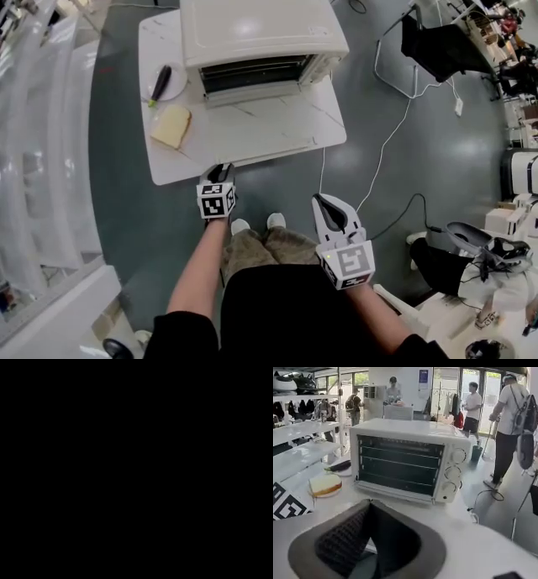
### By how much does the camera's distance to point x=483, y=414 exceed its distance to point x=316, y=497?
About 377.2 cm.

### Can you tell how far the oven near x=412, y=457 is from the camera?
48.6 cm or so.

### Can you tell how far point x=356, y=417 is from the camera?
Point x=356, y=417 sits about 386.9 cm away.

